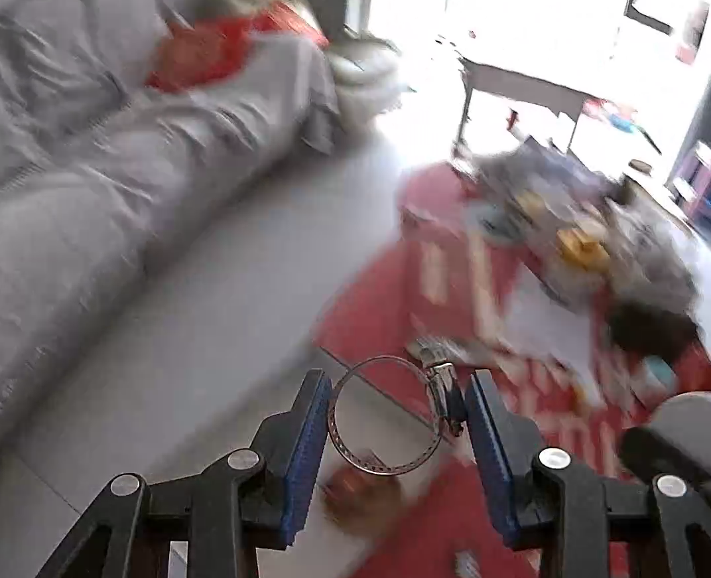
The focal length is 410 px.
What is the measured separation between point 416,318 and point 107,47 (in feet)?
4.706

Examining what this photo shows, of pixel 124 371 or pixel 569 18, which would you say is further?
pixel 569 18

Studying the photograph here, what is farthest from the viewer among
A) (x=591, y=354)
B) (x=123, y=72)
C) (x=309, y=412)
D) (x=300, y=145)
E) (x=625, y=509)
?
(x=300, y=145)

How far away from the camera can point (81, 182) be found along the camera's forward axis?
2.528ft

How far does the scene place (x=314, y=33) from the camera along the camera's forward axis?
190.6 centimetres

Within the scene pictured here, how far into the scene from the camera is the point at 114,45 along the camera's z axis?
109.6 cm

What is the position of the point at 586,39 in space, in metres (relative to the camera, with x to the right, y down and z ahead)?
(2.070, -2.314, 2.799)

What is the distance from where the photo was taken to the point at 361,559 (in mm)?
332

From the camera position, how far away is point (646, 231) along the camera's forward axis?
58.5 centimetres

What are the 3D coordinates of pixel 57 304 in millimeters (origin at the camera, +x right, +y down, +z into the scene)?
(-622, 35, 683)

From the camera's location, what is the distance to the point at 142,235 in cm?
89.5

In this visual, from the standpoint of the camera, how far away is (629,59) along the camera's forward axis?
2.713m

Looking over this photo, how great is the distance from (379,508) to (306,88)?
144.9 cm

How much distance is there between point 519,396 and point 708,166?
90.67 inches

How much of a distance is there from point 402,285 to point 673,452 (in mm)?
526

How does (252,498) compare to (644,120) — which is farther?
(644,120)

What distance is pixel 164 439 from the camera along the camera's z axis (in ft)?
2.759

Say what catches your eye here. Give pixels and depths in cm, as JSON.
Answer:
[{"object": "metal hose clamp", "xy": [390, 413], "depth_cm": 45.3}]
